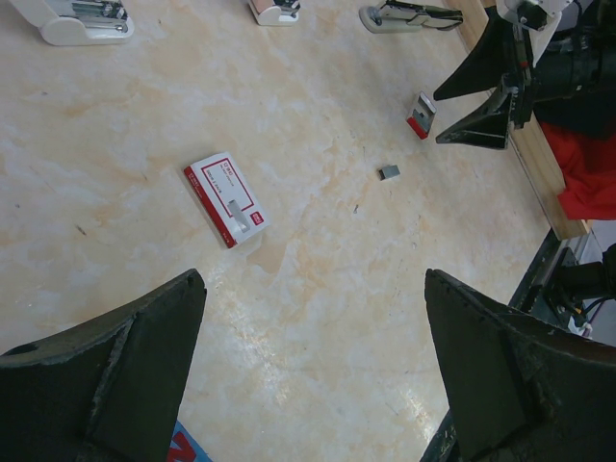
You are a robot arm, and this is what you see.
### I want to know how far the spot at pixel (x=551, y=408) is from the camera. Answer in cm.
Roughly 6.8 centimetres

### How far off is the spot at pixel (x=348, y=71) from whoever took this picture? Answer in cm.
Roughly 45.3 centimetres

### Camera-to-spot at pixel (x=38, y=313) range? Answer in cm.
Roughly 20.5 centimetres

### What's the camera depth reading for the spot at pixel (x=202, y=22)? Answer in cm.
Roughly 33.2 centimetres

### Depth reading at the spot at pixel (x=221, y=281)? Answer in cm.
Roughly 27.8 centimetres

